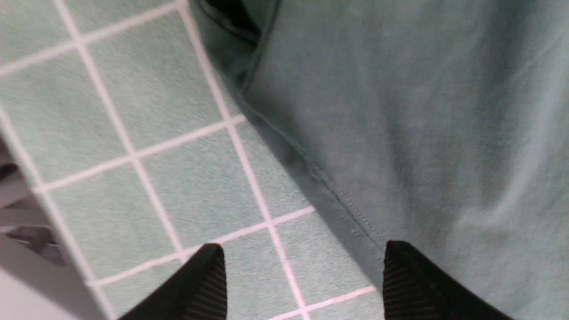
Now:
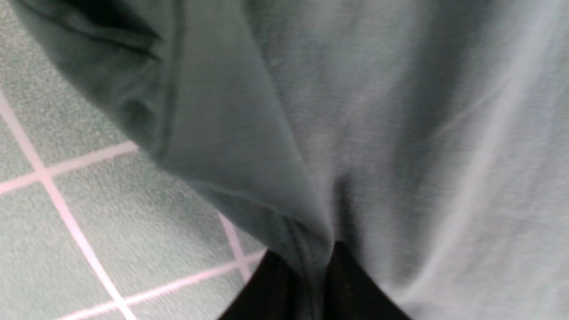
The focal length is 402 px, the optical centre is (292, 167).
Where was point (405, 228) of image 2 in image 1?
[489, 162]
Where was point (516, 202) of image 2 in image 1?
out of view
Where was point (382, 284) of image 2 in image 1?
[472, 211]
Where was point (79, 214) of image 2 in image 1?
[249, 155]
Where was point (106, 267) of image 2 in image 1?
[263, 195]
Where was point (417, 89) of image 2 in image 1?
[492, 49]
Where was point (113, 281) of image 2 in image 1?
[267, 207]
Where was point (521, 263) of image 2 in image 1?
out of view
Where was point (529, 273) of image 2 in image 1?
out of view
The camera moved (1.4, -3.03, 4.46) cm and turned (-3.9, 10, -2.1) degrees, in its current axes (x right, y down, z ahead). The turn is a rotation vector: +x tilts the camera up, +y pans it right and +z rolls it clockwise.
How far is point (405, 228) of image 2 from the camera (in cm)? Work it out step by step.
Match in image 1: (489, 162)
Lens distortion: small
Without the rotation = (489, 162) rotated by (3.9, -10, 2.1) degrees = (409, 141)
Disparity in y = 141 - 228 = -87 px
Pixels from centre = 141 - 167 = -26 px
Depth = (focal length · move down - pixels from centre · move ahead) / disparity = (402 · (-3.03) - (-26) · 4.46) / (-87) = (-1218.06 - (-115.96)) / (-87) = -1102.1 / (-87) = 12.7 cm
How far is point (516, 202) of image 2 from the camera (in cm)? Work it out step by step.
Match in image 1: out of view, so can't triangulate
Estimated depth ≈ 13.9 cm
